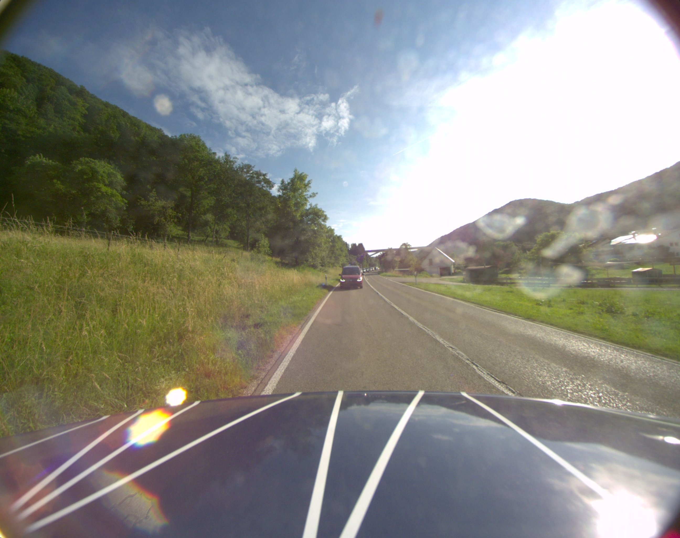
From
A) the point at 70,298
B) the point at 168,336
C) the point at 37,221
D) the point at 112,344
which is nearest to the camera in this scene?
the point at 112,344

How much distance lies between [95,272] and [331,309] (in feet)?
24.2

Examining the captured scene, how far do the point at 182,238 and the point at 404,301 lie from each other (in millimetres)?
54279

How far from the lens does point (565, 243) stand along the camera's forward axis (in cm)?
4326

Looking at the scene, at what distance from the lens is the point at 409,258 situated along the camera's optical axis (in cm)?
6035

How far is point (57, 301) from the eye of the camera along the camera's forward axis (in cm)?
500

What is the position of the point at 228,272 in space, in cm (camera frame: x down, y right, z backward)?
(2, -632, -1340)

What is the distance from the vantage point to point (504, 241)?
262ft

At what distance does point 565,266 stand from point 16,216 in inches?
3277

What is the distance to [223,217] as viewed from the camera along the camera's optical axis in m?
56.3

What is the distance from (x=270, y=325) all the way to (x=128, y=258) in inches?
258

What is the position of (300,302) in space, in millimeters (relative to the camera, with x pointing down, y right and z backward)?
(1423, -1874, -10958)

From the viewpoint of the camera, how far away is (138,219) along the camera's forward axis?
128 feet

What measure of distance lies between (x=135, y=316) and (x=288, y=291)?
8454 millimetres

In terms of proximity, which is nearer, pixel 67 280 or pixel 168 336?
pixel 168 336

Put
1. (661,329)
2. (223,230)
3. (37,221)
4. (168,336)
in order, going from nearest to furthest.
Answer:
(168,336)
(661,329)
(37,221)
(223,230)

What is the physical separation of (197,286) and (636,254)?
113180 millimetres

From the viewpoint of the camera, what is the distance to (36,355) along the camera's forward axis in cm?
346

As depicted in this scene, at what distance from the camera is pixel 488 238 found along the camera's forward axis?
6528 centimetres

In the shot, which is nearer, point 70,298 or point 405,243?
point 70,298

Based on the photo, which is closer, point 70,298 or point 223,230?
point 70,298

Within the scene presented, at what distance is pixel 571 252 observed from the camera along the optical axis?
140 feet

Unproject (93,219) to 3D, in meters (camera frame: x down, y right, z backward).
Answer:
(-6.63, -31.53, -30.33)
